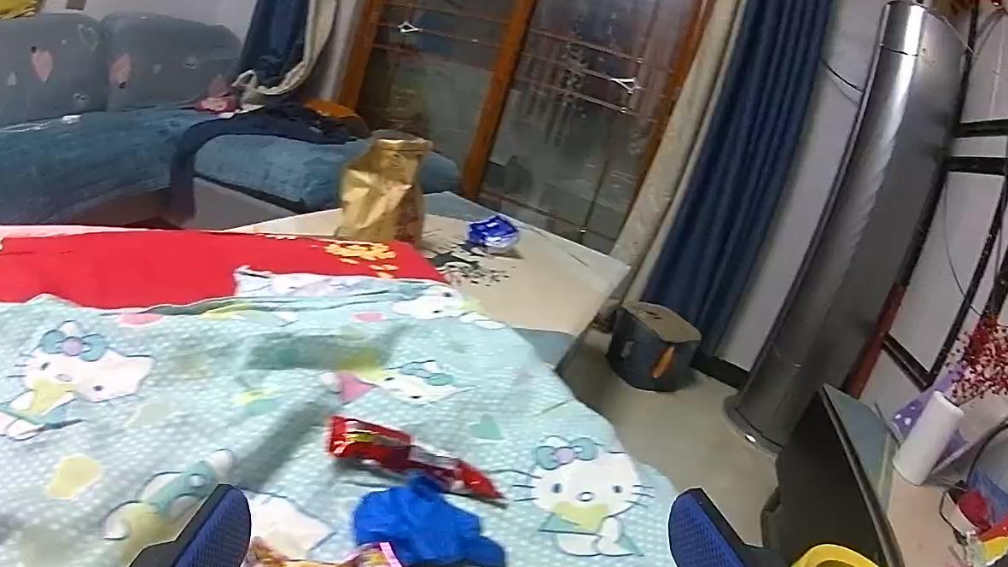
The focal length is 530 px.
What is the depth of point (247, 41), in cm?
218.5
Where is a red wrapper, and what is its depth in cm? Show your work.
Location: (358, 441)
Endpoints: (329, 431), (492, 481)
Size in pixels = sqrt((492 - 329)^2 + (481 - 431)^2) = 170 px
True size ≈ 10.0 cm
Depth = focal length * true size / size in pixels = 530 * 10.0 / 170 = 31.2 cm
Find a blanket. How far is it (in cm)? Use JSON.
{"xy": [68, 402], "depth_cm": 25.0}
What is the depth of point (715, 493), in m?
1.388
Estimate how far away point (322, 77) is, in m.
2.456
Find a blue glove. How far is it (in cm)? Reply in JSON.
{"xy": [410, 518], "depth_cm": 24.9}
